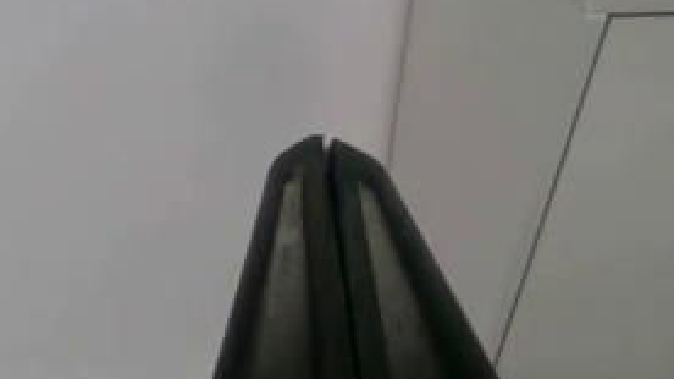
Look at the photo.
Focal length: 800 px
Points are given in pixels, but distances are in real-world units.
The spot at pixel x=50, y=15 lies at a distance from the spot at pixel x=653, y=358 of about 49.9 cm.
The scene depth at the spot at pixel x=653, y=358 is 52.0 cm.
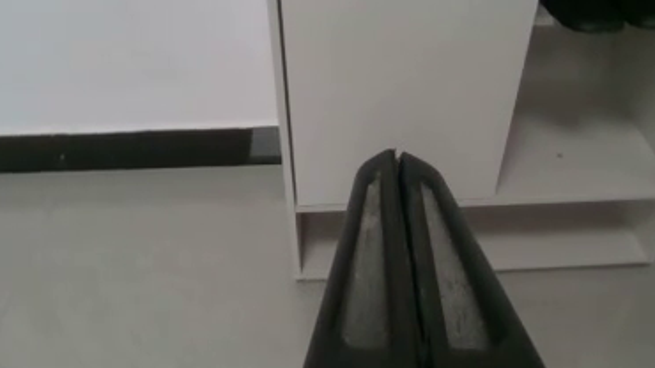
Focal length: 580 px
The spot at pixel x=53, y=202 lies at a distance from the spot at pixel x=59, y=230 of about 6.8 cm.
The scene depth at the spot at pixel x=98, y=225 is 91.9 cm.
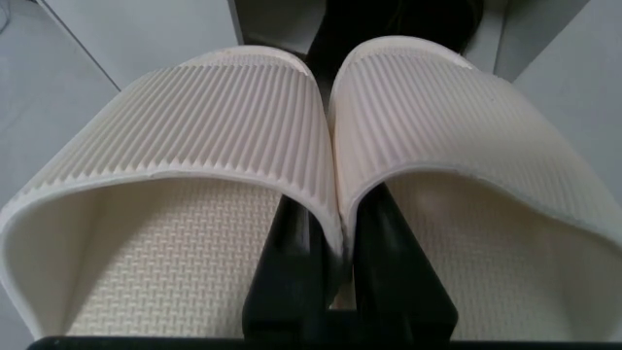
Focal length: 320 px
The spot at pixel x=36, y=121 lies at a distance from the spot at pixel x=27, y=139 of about 5.0 cm.
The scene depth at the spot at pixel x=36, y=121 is 77.7 cm.
